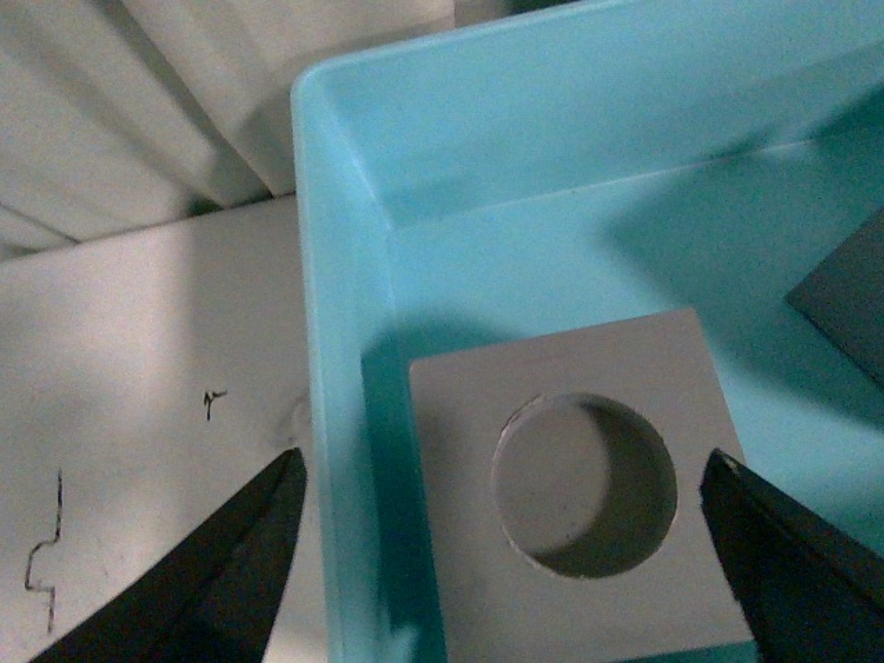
> fingertips—the round-recess cube at (582, 488) distance? (in inches) A rough figure will do. Answer in JSON.
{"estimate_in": 3}
> How far off is the blue box at (339, 316) from the hand's fingertips? (in inches) A rough figure will do. Answer in JSON.
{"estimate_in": 4}
